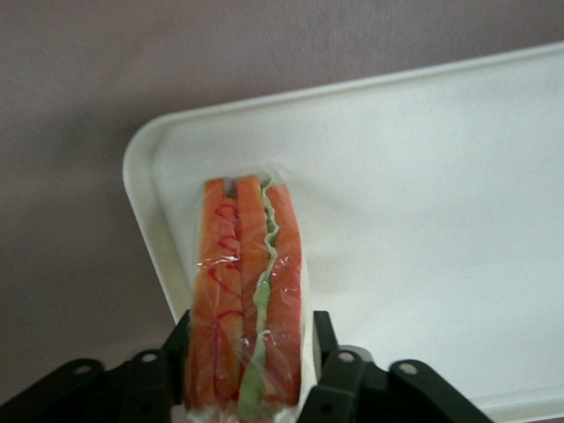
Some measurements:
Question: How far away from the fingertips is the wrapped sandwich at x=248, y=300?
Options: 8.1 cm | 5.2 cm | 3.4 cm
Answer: 3.4 cm

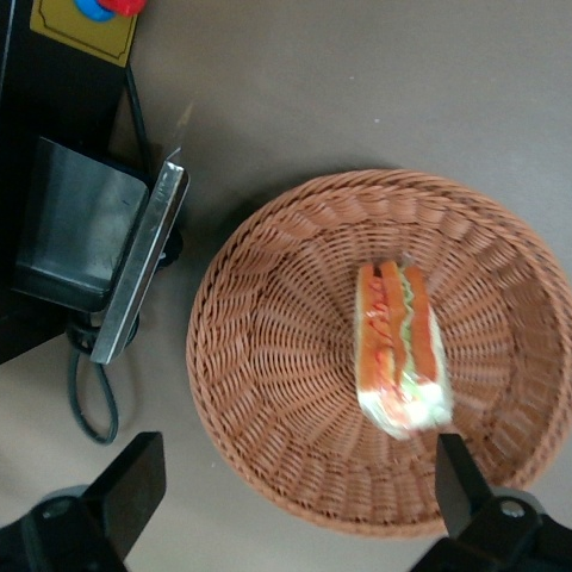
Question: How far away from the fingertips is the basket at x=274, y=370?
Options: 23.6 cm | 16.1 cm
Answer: 23.6 cm

